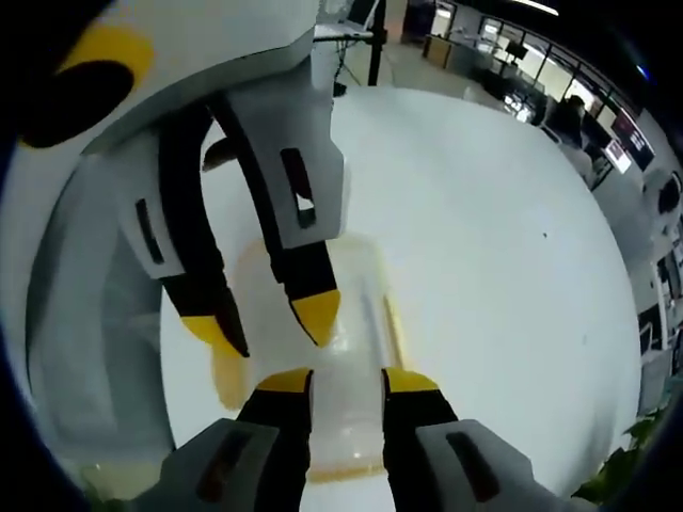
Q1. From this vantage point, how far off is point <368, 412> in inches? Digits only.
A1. 7

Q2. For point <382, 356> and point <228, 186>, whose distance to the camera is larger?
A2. point <228, 186>

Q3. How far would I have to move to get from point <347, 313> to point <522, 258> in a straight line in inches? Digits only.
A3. 11

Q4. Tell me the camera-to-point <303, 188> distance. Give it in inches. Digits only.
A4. 3

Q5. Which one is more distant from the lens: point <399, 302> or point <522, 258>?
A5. point <522, 258>

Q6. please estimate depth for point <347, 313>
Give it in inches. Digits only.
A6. 9

